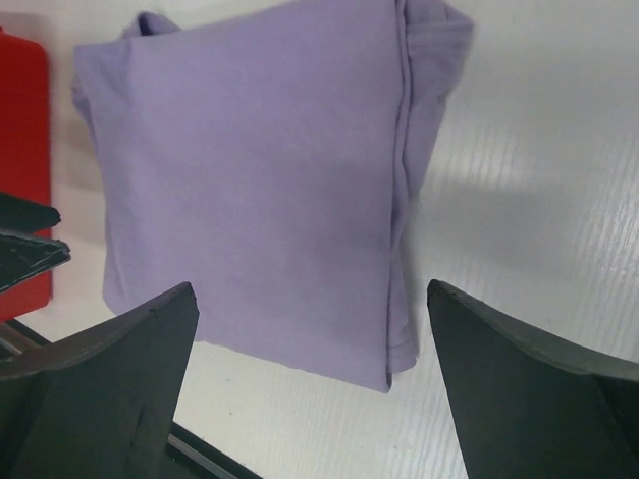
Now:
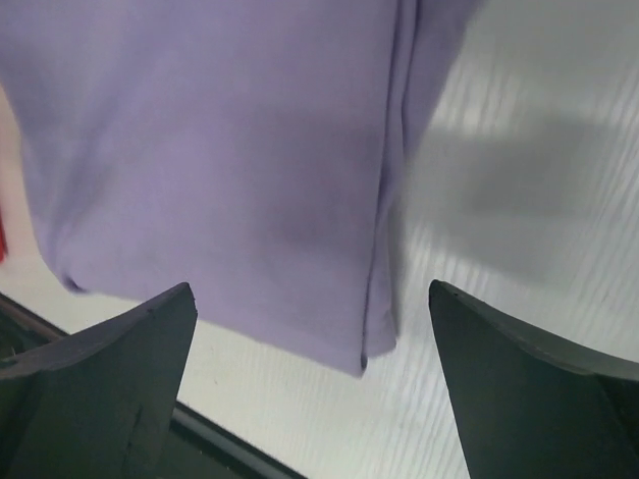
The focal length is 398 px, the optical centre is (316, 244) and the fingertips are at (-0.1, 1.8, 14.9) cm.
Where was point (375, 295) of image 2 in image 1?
[394, 309]
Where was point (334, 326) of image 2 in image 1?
[361, 342]
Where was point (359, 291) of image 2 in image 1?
[381, 306]
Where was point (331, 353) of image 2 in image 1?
[359, 369]
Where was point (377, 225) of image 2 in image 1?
[392, 248]
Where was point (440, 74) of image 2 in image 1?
[431, 136]
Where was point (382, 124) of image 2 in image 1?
[390, 167]
